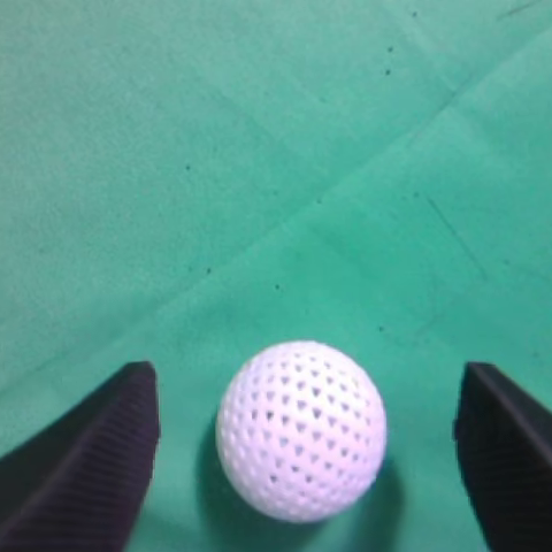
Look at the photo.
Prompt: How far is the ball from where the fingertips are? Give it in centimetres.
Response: 0.6

